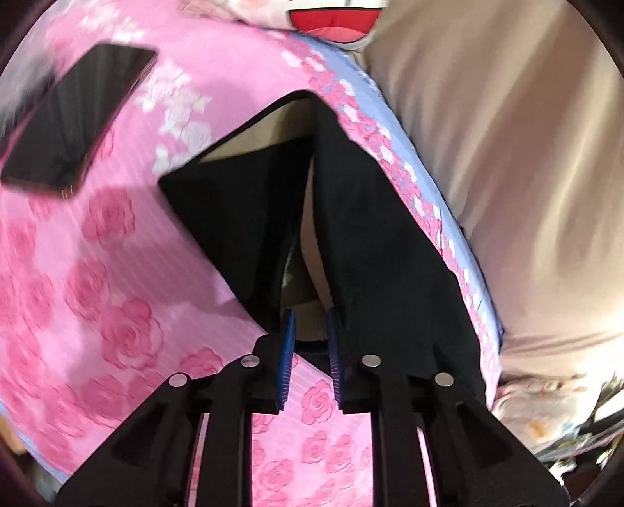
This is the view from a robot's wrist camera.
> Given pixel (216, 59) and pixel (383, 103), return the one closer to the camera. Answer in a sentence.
Comparing pixel (216, 59) with pixel (383, 103), the nearer to the camera is pixel (216, 59).
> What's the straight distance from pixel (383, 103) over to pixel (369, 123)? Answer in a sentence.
Between pixel (383, 103) and pixel (369, 123), the distance is 136mm.
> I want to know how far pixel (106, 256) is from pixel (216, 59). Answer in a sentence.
A straight line from pixel (106, 256) to pixel (216, 59) would be 223mm long.
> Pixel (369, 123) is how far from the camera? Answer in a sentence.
Pixel (369, 123) lies at roughly 347mm from the camera.
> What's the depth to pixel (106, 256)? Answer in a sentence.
The image puts pixel (106, 256) at a depth of 97mm.
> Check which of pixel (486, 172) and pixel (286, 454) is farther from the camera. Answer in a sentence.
For pixel (486, 172) versus pixel (286, 454), the deeper object is pixel (486, 172).
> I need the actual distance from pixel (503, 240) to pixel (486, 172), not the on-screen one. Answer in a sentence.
Between pixel (503, 240) and pixel (486, 172), the distance is 158mm.
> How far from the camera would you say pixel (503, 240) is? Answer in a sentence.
Relative to the camera, pixel (503, 240) sits at a depth of 402mm.
